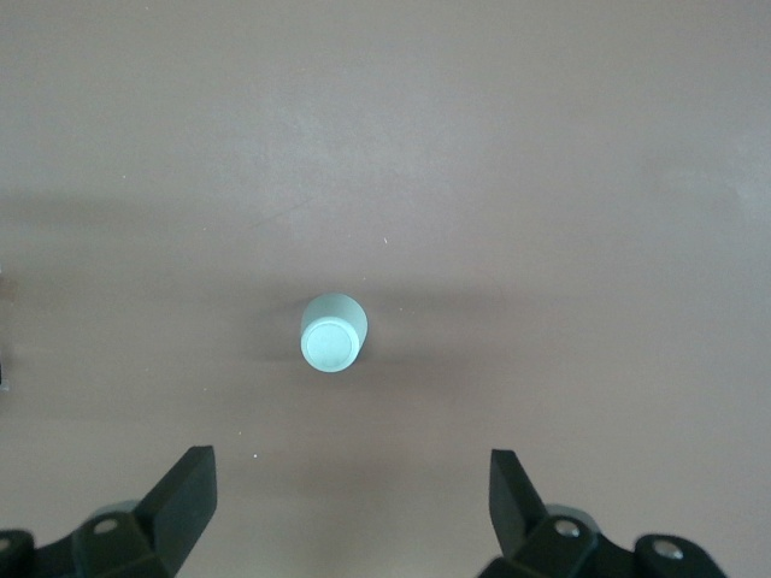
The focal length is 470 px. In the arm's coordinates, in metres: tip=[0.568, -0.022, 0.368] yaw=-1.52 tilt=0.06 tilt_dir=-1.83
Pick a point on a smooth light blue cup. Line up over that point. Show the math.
Smooth light blue cup: pixel (333, 318)
Where the gripper would land: (357, 301)
Error right in the picture ≈ -0.024 m
Error up in the picture ≈ -0.004 m
Picture right, in the arm's axes = (cos(yaw), sin(yaw)) = (cos(-1.52), sin(-1.52)) = (0.051, -0.999)
Picture up, in the arm's axes = (-sin(yaw), cos(yaw)) = (0.999, 0.051)
Move = error right * picture right + error up * picture up = -0.024 * (0.051, -0.999) + (-0.004) * (0.999, 0.051) = (-0.005, 0.024) m
Goal = tip + move = (0.568, -0.022) + (-0.005, 0.024) = (0.563, 0.002) m
Distance to move = sqrt((-0.005)^2 + 0.024^2) = 0.025 m
Lined up before moving (within 0.02 m)? 0.025 >= 0.02, so no
